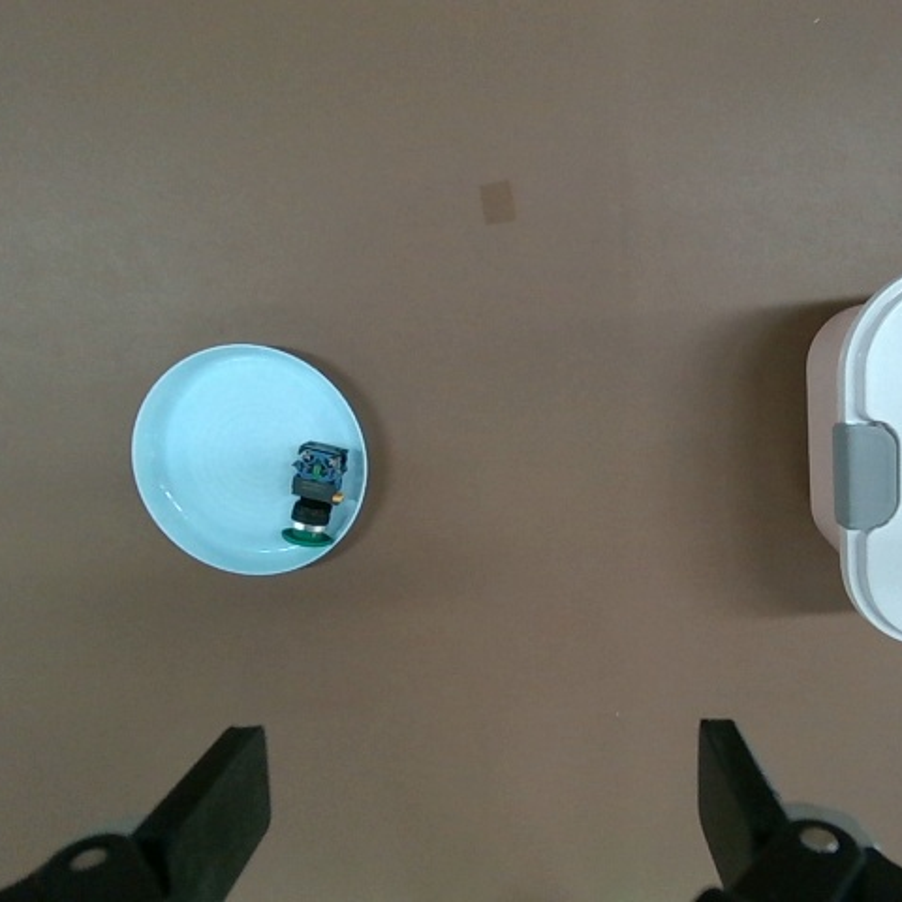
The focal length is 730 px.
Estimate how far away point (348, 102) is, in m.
0.532
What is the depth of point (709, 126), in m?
0.534
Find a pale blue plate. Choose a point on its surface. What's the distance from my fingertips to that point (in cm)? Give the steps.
Where the fingertips would meet: at (488, 734), depth ≈ 16.4 cm
Pale blue plate: at (224, 421), depth ≈ 57.7 cm
Forward = object depth − fingertip depth = 57.7 − 16.4 = 41.3 cm
Right of the fingertips ≈ -23.6 cm
Down from the fingertips ≈ -9.2 cm
Straight-line distance = √(forward² + right² + down²) = √(41.3² + (-23.6)² + (-9.2)²) = 48.4 cm
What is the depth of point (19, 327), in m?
0.567
